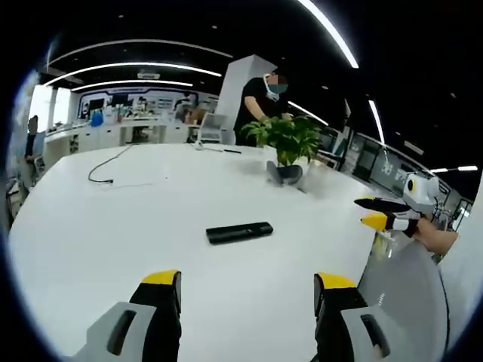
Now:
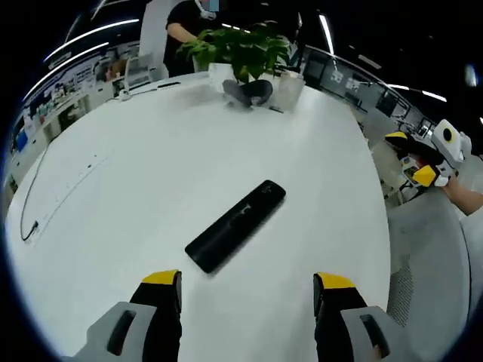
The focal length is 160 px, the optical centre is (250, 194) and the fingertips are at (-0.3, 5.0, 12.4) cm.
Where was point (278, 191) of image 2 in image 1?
[269, 229]
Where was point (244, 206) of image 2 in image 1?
[246, 227]
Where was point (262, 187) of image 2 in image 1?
[261, 224]
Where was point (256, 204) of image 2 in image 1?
[254, 230]
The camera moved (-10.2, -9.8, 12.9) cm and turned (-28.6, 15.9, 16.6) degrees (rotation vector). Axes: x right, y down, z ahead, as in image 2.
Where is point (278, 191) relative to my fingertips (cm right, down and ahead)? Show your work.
Match in image 1: (269, 229)
Lens distortion: small
Without the rotation = (269, 229) rotated by (28.6, -15.9, -16.6) degrees = (221, 148)
Disparity in x = 221 - 278 = -57 px
Pixels from centre = 221 - 250 = -29 px
Depth = (focal length × move right - pixels from centre × move ahead) / disparity = (160 × (-10.2) - (-29) × 12.9) / (-57) = (-1632 - (-374.1)) / (-57) = -1257.9 / (-57) = 22.1 cm
Right of the camera = (x - centre x) × depth / focal length = (278 - 250) × 22.1 / 160 = 3.9 cm
Down from the camera = (y - centre y) × depth / focal length = (191 - 194) × 22.1 / 160 = -0.4 cm
From the fingertips = (right, down, depth) - fingertips = (3.9, -0.4, 22.1) - (-0.3, 5.0, 12.4) = (4.2, -5.4, 9.7) cm
If I closed now, would that point be between the fingertips? no
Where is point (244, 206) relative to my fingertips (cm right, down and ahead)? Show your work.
Match in image 1: (246, 227)
Lens distortion: small
Without the rotation = (246, 227) rotated by (28.6, -15.9, -16.6) degrees = (197, 152)
Disparity in y = 152 - 206 = -54 px
Pixels from centre = 152 - 194 = -42 px
Depth = (focal length × move down - pixels from centre × move ahead) / disparity = (160 × (-9.8) - (-42) × 12.9) / (-54) = (-1568 - (-541.8)) / (-54) = -1026.2 / (-54) = 19.0 cm
Right of the camera = (x - centre x) × depth / focal length = (244 - 250) × 19.0 / 160 = -0.7 cm
Down from the camera = (y - centre y) × depth / focal length = (206 - 194) × 19.0 / 160 = 1.4 cm
From the fingertips = (right, down, depth) - fingertips = (-0.7, 1.4, 19.0) - (-0.3, 5.0, 12.4) = (-0.4, -3.6, 6.6) cm
If I closed now, would that point be between the fingertips? no
